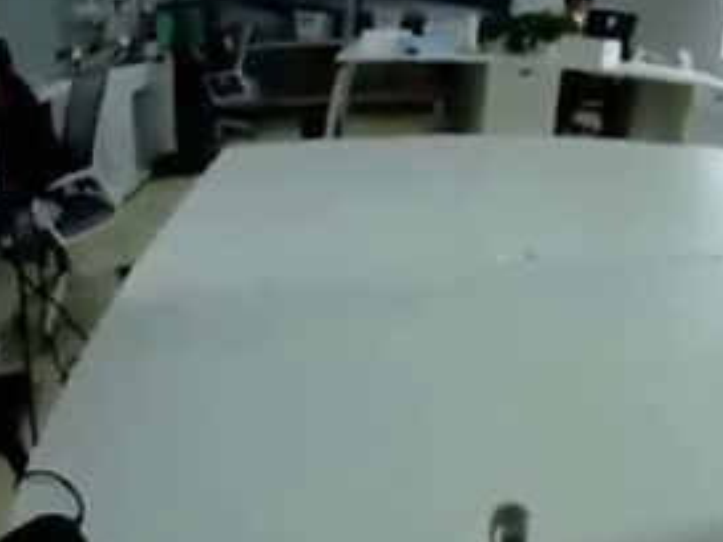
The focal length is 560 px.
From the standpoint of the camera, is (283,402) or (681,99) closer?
(283,402)

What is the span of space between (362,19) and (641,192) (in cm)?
475.2

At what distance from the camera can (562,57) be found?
2.968 meters

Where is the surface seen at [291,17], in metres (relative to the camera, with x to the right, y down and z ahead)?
(-0.840, -2.370, 5.020)

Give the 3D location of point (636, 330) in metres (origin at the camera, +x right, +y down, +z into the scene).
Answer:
(0.255, 0.055, 0.477)

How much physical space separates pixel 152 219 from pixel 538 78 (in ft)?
7.773

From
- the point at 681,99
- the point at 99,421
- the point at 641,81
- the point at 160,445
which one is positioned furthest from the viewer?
the point at 641,81

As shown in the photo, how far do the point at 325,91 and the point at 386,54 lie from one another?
91.51 inches

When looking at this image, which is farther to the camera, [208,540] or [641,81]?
[641,81]

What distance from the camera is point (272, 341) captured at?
20.12 inches

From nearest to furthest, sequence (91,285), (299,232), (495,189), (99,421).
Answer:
(99,421)
(299,232)
(495,189)
(91,285)

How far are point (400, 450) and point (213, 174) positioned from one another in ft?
2.489

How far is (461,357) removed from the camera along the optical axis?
46.3 centimetres

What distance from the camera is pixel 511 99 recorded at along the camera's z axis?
291.7cm

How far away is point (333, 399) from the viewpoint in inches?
16.96

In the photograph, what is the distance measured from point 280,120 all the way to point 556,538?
4829 mm

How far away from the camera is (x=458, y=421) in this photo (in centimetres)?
39.4

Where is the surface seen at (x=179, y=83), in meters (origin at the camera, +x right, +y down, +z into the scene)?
(-1.576, -1.478, 4.256)

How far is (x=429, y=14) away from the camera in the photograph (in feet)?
16.201

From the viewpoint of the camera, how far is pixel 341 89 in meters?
3.267

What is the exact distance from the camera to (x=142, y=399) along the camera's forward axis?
0.449 metres

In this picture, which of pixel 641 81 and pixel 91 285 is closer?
pixel 91 285

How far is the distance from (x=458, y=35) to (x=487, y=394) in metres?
3.164
